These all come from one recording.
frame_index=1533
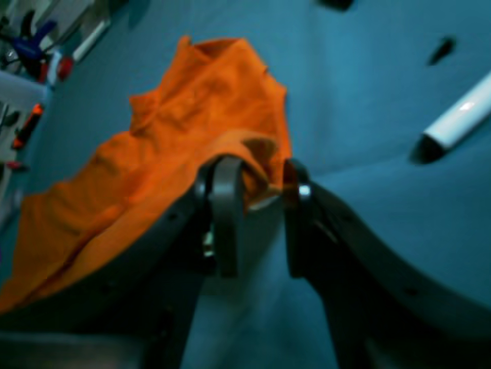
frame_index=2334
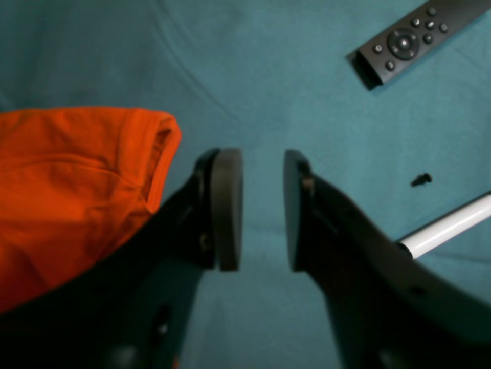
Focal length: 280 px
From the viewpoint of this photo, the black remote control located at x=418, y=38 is 24.2 cm away.
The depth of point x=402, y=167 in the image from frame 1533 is 17.6 cm.
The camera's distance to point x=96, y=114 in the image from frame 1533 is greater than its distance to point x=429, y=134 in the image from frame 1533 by 31.0 cm.
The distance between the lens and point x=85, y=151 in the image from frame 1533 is 46.5 cm.
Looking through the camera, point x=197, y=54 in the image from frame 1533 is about 31.7 cm away.
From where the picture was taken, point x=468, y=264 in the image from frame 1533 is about 14.6 cm away.
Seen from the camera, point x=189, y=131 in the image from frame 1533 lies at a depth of 31.0 cm.
